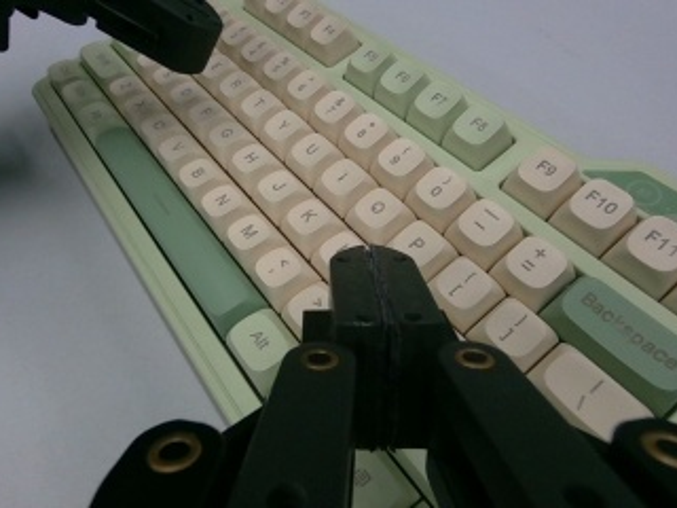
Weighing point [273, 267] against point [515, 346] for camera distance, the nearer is point [515, 346].
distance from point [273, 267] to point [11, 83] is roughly 10.0in
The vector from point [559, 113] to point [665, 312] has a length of 4.6in.
